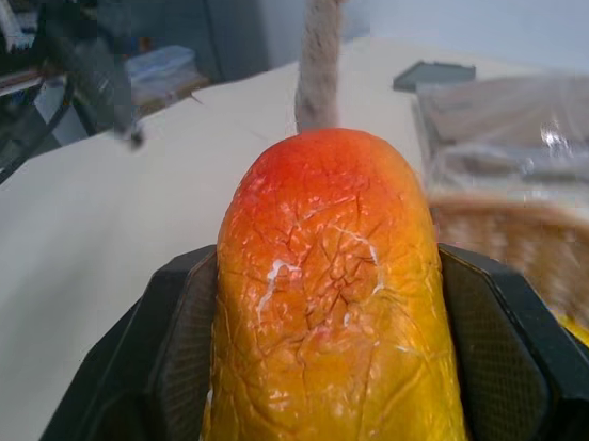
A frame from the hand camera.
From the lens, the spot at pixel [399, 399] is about six centimetres away.
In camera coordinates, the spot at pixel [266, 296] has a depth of seven centimetres.
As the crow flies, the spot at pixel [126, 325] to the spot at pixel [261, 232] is three centimetres.
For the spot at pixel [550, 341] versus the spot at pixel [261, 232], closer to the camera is the spot at pixel [550, 341].
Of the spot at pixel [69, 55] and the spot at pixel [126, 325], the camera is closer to the spot at pixel [126, 325].
